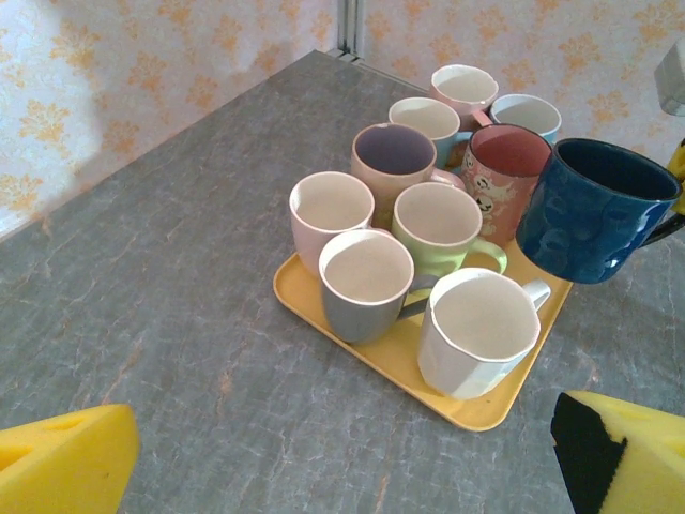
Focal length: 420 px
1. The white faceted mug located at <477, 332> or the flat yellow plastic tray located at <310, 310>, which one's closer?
The white faceted mug
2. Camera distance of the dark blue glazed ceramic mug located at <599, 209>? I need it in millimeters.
289 millimetres
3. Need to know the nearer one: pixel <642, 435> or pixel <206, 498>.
Pixel <642, 435>
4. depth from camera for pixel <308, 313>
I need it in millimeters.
447 millimetres
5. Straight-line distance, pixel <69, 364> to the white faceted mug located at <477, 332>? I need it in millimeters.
391 millimetres
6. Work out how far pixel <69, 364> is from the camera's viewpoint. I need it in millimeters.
412 millimetres
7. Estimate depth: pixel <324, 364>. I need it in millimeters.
415 millimetres
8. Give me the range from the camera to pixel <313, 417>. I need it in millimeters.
385 millimetres
